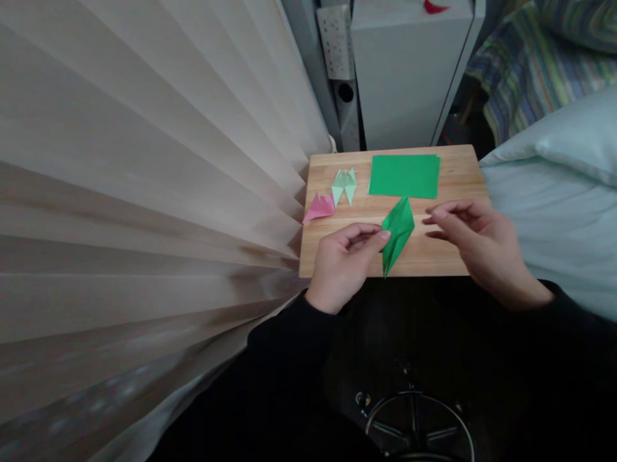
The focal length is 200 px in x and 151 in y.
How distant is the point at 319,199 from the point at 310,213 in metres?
0.049

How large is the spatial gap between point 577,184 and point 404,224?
344 millimetres

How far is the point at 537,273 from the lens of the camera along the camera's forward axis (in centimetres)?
25.9

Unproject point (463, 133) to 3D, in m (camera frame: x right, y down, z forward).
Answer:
(0.812, -0.701, 0.926)

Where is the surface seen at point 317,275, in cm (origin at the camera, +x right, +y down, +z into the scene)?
(1.0, 5.9, 20.8)

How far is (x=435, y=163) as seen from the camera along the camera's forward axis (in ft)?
1.346

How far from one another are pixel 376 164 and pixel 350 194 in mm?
123

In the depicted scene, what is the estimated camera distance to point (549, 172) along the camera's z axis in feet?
0.890

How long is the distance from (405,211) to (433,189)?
0.267m

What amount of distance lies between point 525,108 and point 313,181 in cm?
59.4

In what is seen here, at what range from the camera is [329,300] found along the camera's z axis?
0.632ft

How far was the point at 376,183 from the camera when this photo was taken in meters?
0.446

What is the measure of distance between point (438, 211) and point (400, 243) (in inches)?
2.47

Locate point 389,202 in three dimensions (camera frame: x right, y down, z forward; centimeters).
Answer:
(17.3, -8.4, 41.7)

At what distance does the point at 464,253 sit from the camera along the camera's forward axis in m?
0.165

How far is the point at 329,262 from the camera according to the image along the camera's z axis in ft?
0.673

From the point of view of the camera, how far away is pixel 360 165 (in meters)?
0.492

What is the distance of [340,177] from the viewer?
0.470 metres
